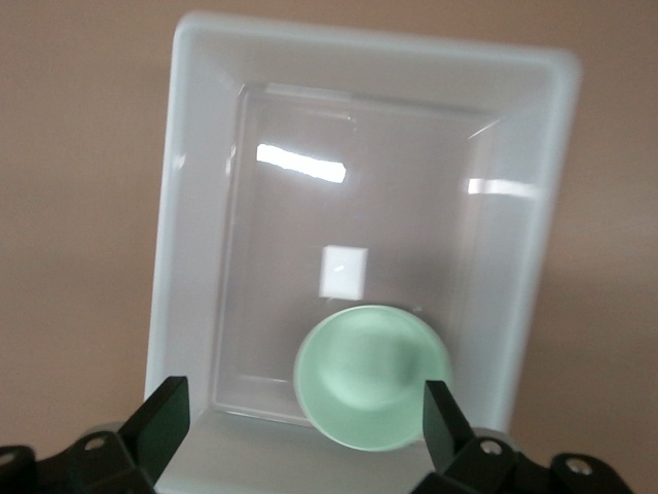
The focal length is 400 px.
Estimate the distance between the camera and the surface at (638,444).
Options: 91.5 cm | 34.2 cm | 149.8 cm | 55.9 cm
34.2 cm
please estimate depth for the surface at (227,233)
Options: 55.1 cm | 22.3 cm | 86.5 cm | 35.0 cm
35.0 cm
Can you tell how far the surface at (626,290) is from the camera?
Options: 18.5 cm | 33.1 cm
33.1 cm
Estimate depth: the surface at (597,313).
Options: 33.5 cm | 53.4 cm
33.5 cm
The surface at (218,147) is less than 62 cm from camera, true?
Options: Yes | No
Yes
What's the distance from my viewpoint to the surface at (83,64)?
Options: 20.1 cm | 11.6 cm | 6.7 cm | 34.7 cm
34.7 cm
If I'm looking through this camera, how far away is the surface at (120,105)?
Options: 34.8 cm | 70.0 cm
34.8 cm
